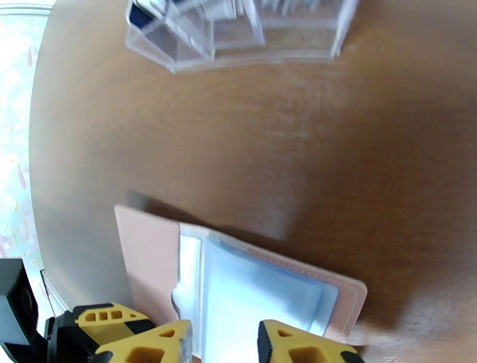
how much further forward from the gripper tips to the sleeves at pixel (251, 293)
Approximately 2.5 centimeters

